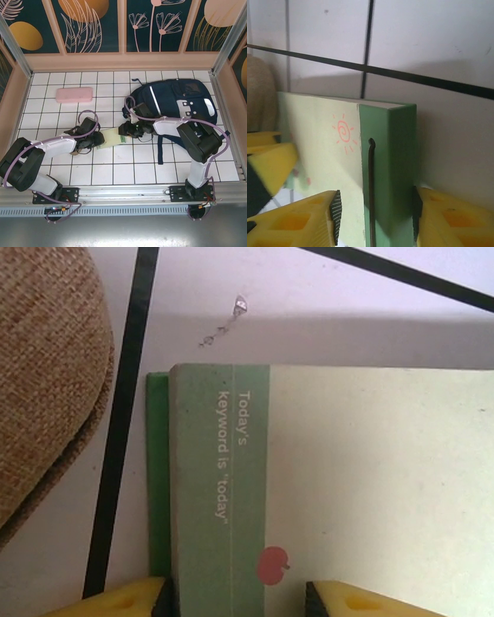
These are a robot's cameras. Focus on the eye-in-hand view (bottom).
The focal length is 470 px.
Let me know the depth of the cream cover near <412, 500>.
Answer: 9.8 cm
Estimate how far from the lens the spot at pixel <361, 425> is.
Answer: 9.3 cm
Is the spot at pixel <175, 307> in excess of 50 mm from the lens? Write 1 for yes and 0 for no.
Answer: 1
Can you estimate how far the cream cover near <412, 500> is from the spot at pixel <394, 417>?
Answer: 1.8 cm
